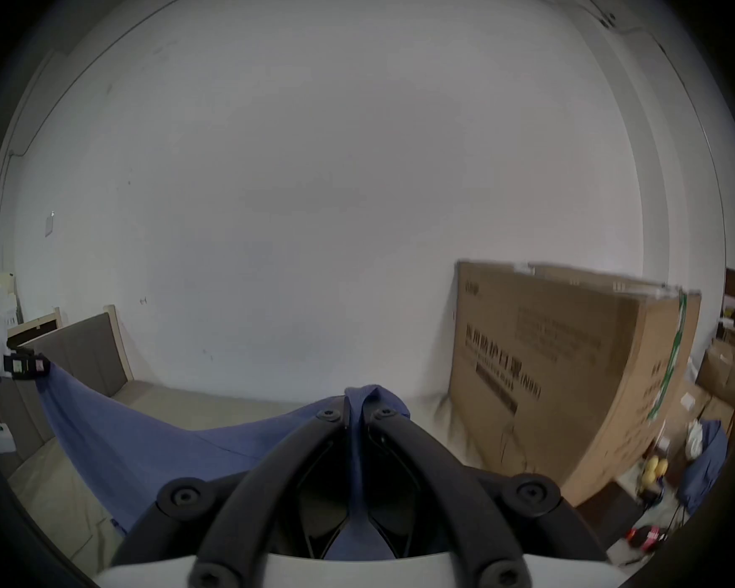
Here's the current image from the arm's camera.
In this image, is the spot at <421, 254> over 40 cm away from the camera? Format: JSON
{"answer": true}
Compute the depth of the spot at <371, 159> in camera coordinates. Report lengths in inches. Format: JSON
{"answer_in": 26.7}
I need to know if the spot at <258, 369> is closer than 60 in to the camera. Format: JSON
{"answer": true}
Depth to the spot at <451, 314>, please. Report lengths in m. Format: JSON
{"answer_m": 0.782}
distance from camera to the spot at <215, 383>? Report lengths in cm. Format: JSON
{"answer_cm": 78.8}
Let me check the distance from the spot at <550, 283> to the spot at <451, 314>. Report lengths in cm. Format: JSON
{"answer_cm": 46.4}
